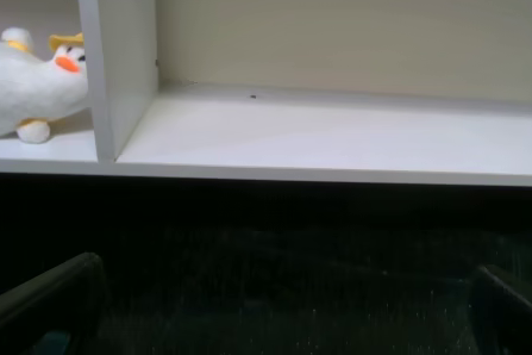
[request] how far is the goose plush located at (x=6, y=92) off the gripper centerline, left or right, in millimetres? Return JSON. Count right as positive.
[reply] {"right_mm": -216}
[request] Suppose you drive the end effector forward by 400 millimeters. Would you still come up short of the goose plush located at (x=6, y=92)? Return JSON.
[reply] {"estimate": false}
